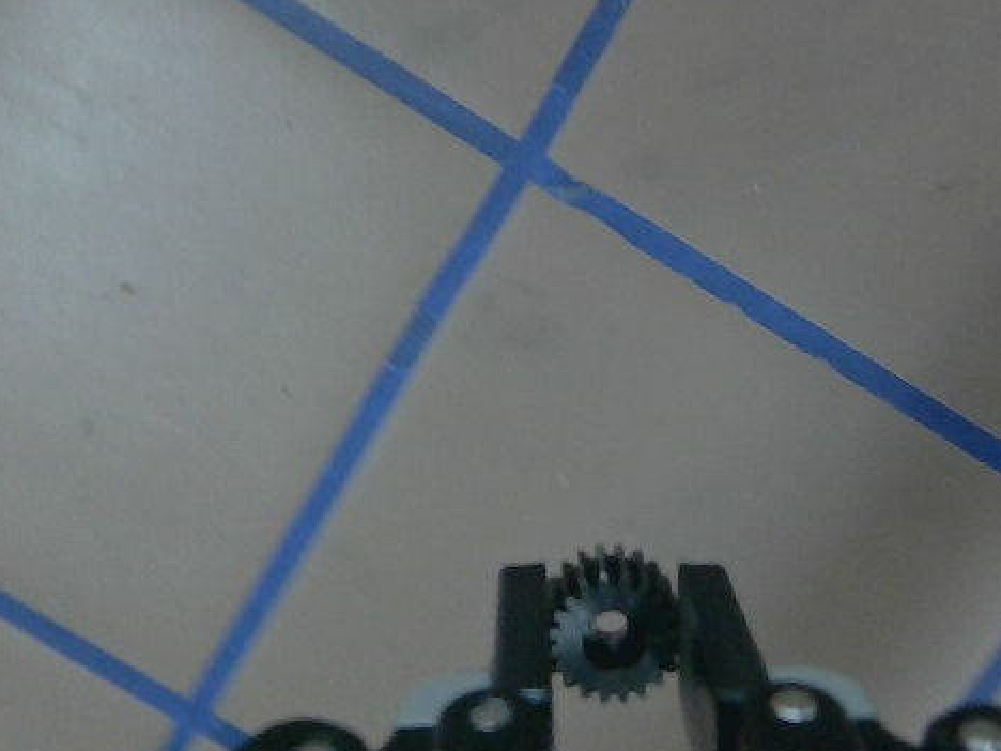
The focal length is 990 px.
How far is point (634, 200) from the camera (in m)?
0.333
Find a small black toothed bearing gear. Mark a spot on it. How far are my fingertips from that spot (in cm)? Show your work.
Where the fingertips would meet: pixel (614, 635), depth ≈ 16.0 cm
Small black toothed bearing gear: pixel (612, 634), depth ≈ 15.3 cm
Ahead = object depth - fingertip depth = 15.3 - 16.0 = -0.7 cm
Right of the fingertips ≈ -0.1 cm
Down from the fingertips ≈ -0.2 cm
Distance = √(ahead² + right² + down²) = √((-0.7)² + (-0.1)² + (-0.2)²) = 0.7 cm
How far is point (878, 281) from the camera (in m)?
0.335
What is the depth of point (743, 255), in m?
0.335
